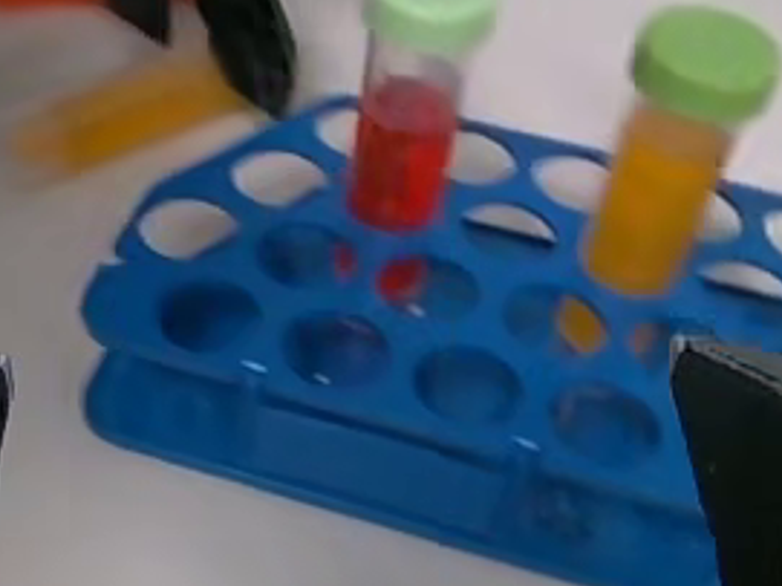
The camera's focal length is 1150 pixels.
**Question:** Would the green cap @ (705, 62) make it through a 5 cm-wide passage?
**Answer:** Yes.

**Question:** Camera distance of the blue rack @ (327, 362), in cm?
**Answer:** 30.3 cm.

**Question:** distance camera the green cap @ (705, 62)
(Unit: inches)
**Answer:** 10.5 in.

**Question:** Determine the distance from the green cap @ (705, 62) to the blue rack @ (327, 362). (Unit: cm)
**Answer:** 11.7 cm.

